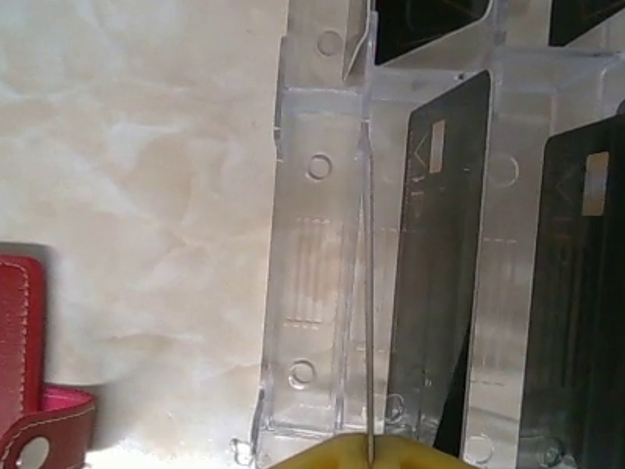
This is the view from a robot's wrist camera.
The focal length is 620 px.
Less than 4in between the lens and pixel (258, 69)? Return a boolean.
False

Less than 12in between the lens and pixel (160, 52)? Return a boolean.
True

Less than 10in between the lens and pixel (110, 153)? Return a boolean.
True

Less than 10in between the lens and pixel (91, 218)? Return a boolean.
True

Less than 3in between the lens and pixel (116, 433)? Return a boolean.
False

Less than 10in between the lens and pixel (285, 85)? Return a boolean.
True

